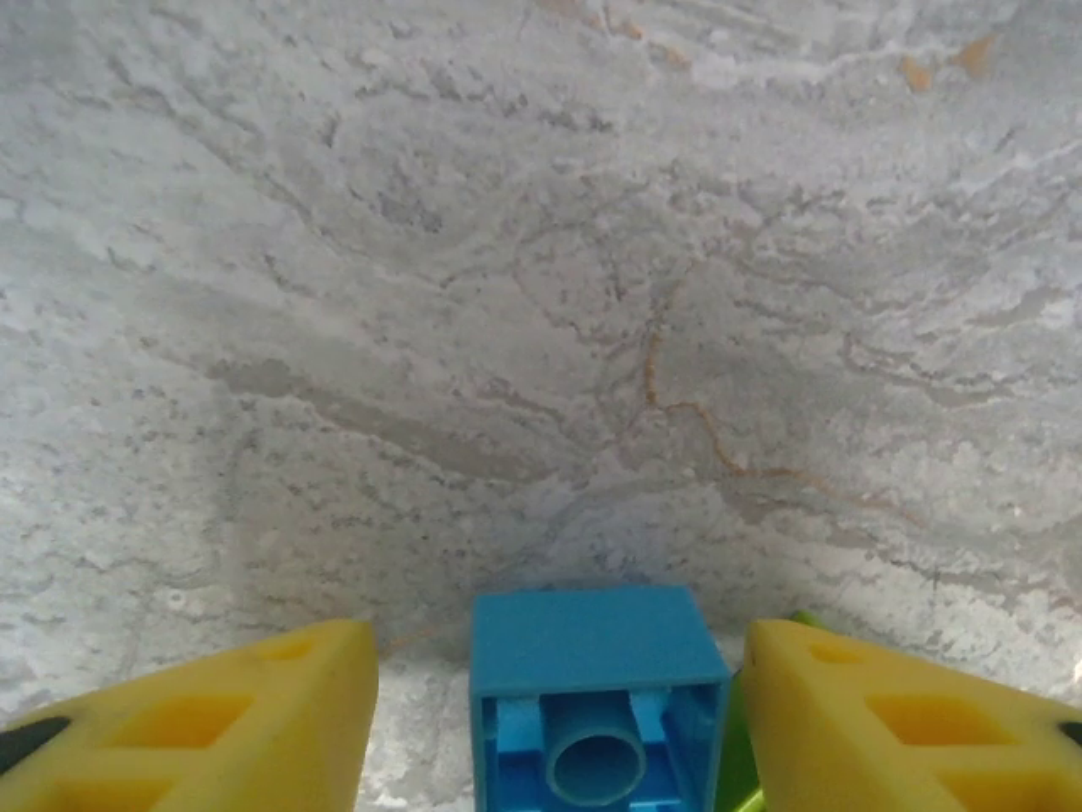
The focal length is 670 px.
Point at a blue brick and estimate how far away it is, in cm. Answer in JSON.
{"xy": [595, 652], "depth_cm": 8.2}
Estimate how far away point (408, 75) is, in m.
0.077
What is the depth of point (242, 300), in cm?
8.3
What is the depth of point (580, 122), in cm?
8.0
